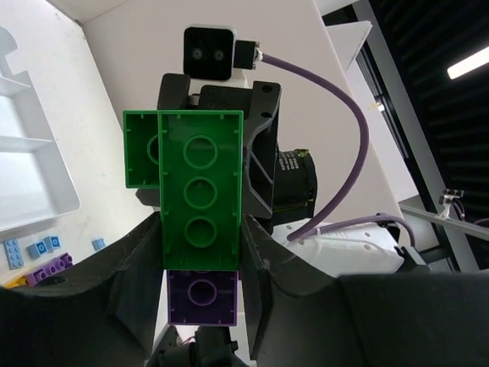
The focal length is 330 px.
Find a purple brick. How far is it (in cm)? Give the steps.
Position in the image: (201, 297)
Opposite edges: (168, 298), (236, 299)
Span in pixels = sqrt((236 - 168)^2 + (299 - 298)^2) = 68 px
True span: about 3.1 cm
Distance from the camera = focal length * true span / span in pixels = 330 * 3.1 / 68 = 15.0 cm
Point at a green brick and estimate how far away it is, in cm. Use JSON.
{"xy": [200, 191], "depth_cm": 13.6}
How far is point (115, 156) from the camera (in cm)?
70.4
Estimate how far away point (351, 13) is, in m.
3.61
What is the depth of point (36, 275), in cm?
32.7
